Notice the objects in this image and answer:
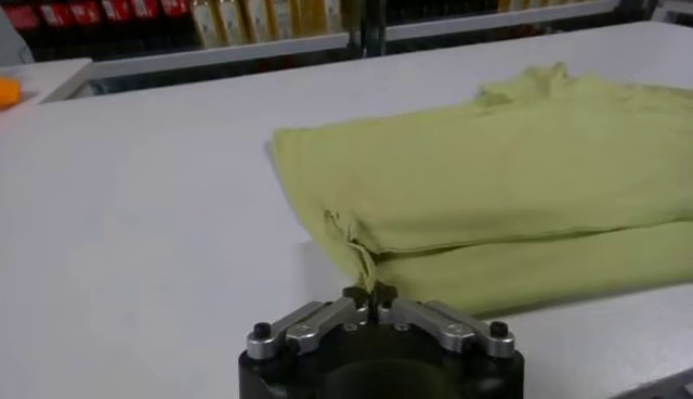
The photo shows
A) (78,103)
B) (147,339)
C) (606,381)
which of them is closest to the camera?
(606,381)

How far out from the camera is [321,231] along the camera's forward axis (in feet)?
0.941

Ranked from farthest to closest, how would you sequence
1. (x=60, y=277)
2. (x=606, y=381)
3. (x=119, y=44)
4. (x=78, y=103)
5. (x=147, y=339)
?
(x=119, y=44)
(x=78, y=103)
(x=60, y=277)
(x=147, y=339)
(x=606, y=381)

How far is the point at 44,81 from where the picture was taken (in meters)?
0.648

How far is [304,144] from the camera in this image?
0.389 meters

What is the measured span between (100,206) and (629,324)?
1.396ft

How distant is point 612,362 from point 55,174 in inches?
20.19

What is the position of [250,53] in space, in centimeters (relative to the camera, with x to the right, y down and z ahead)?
(-28.8, -43.2, 102.9)

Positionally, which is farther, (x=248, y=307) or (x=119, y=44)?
(x=119, y=44)

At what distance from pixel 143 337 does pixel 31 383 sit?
5.7 centimetres

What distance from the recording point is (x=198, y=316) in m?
0.231

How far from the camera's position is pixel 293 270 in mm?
259

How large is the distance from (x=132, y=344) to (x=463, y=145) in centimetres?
33.3

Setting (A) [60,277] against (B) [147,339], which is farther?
(A) [60,277]

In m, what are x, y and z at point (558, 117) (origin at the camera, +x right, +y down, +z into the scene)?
(0.241, -0.098, 0.408)

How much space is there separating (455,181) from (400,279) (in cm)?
11.7

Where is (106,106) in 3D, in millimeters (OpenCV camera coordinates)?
(-362, -142, 524)

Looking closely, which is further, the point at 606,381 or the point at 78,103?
the point at 78,103

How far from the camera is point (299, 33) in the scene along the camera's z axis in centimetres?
105.5

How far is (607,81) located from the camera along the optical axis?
1.594 feet

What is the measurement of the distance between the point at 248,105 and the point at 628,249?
1.510ft

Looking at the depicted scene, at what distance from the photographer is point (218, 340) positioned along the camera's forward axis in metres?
0.216

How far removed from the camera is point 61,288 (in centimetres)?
25.3
